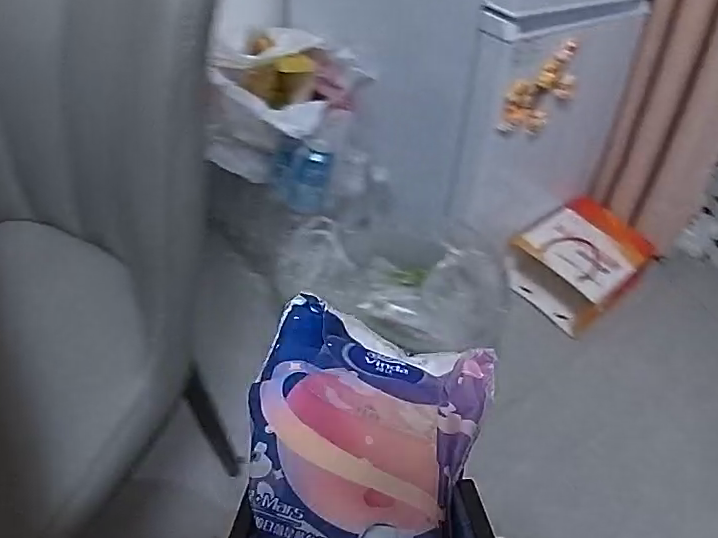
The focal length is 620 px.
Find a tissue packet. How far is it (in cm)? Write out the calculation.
Location: (365, 432)
Edge pixels: (251, 457), (453, 484)
Apparent span = sqrt((453 - 251)^2 + (484 - 457)^2) = 204 px
Actual span ≈ 3.7 cm
Depth = focal length * actual span / apparent span = 620 * 3.7 / 204 = 11.2 cm
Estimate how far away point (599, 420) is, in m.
1.031
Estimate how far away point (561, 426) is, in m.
1.020
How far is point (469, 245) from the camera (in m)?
0.868
